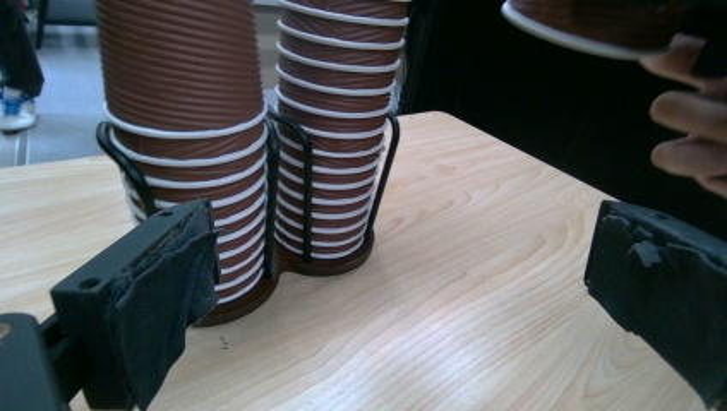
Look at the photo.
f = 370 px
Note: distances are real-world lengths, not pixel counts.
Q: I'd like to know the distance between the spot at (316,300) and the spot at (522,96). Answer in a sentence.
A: The spot at (316,300) and the spot at (522,96) are 1.157 metres apart.
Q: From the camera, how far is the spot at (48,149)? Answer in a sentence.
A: The spot at (48,149) lies at roughly 1.669 metres from the camera.
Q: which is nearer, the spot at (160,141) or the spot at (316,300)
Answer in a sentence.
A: Looking at the spot at (160,141) and the spot at (316,300), what sits nearer the lens is the spot at (160,141).
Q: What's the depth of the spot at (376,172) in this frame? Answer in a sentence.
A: The spot at (376,172) has a depth from the camera of 0.310 metres.
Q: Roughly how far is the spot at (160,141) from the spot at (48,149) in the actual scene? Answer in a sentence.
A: The segment joining the spot at (160,141) and the spot at (48,149) has a length of 1.998 metres.
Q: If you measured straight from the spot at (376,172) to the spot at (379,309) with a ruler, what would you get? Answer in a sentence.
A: The 3D distance between the spot at (376,172) and the spot at (379,309) comes to 0.111 metres.
